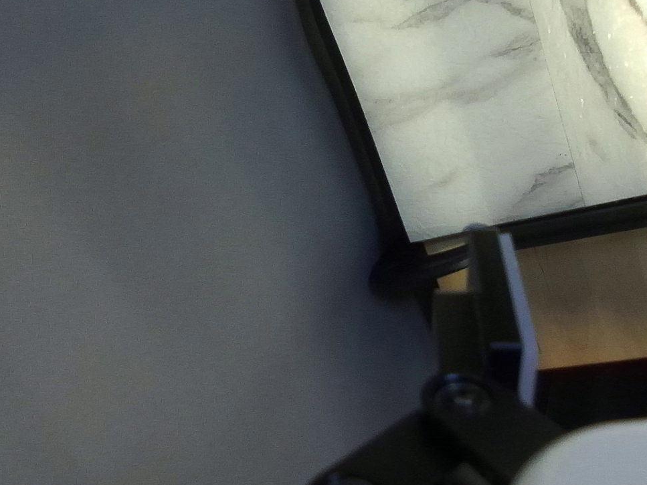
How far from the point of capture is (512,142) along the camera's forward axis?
1.860 ft

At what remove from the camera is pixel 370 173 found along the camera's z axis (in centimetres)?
62.6

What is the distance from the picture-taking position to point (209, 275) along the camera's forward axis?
45.4cm

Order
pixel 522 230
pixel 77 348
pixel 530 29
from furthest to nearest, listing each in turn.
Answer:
pixel 522 230 → pixel 530 29 → pixel 77 348

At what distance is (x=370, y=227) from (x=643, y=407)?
0.291m

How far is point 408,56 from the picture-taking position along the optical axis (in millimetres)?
567

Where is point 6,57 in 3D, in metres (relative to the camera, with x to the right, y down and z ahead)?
(-0.146, -0.086, 0.359)

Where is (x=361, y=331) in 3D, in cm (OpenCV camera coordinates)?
(3.3, 7.5, 60.6)

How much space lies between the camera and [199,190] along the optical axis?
1.506 ft

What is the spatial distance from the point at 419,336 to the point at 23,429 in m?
0.432

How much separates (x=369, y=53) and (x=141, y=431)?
1.115ft

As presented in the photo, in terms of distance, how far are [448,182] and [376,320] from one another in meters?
0.136

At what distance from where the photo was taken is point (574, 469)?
70 mm

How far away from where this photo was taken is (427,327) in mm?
718

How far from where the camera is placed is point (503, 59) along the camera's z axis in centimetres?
54.1

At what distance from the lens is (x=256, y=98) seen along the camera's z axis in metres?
0.532

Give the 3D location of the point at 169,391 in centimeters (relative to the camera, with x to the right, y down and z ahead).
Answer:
(-8.3, 8.2, 40.6)

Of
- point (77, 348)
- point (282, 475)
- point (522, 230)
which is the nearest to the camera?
point (77, 348)

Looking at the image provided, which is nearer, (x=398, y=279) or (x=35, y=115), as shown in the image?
(x=35, y=115)

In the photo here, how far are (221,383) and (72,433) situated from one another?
11.0cm

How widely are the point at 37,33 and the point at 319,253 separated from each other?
0.855 ft

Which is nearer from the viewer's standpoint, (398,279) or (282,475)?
(282,475)

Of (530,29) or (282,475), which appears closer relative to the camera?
(282,475)
